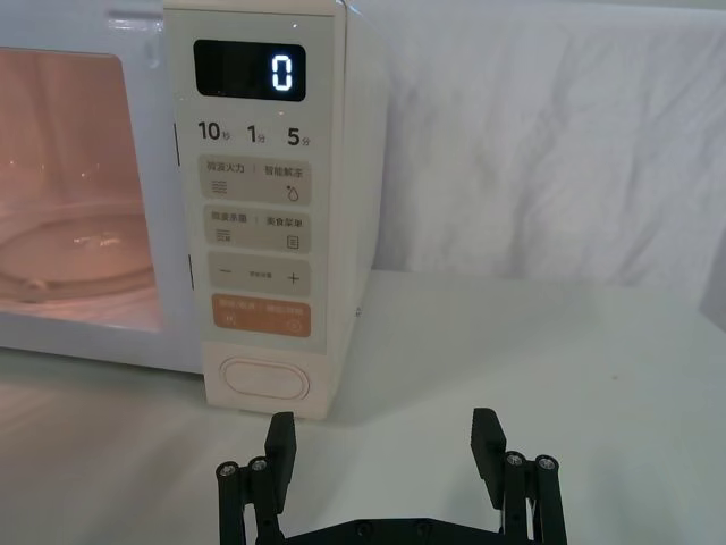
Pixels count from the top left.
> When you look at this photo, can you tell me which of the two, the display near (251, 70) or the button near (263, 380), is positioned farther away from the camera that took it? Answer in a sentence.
Looking at the display near (251, 70) and the button near (263, 380), the one further back is the button.
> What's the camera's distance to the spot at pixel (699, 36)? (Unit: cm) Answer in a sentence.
The z-distance from the camera to the spot at pixel (699, 36) is 48.7 cm.
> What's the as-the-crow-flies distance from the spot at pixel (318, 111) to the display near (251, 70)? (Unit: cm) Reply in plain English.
Straight-line distance, the spot at pixel (318, 111) to the display near (251, 70): 3.5 cm.
